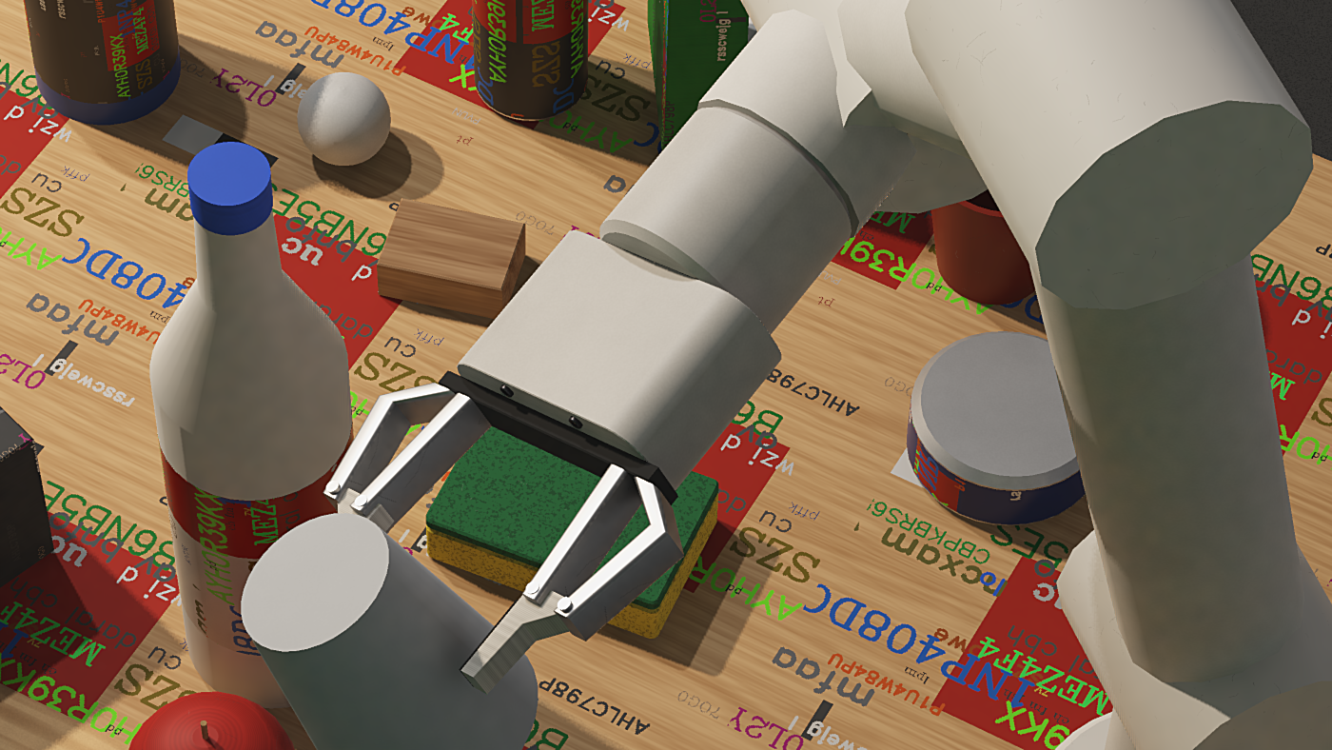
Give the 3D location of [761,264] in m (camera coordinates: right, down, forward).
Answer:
(0.031, -0.036, 1.288)

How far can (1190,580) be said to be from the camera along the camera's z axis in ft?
4.486

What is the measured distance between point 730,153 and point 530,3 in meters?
0.497

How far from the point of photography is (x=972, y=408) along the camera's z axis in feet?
5.597

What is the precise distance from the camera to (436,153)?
183.1cm

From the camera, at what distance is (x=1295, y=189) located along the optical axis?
1.170 meters

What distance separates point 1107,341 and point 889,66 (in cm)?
11.3

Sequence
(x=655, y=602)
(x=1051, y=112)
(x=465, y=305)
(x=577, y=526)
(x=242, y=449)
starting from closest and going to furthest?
(x=1051, y=112), (x=577, y=526), (x=242, y=449), (x=655, y=602), (x=465, y=305)

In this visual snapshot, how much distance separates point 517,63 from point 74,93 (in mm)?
205

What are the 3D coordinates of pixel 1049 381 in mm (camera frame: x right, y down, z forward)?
(166, 3, 1716)

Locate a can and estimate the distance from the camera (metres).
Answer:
(993, 431), 1.699 metres

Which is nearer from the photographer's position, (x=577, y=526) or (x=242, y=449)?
(x=577, y=526)

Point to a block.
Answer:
(451, 259)

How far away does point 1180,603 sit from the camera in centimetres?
138.2

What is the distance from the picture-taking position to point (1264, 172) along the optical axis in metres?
1.157

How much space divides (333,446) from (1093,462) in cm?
34.1

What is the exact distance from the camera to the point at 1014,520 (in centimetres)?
170.4

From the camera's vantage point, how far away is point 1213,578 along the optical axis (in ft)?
4.486
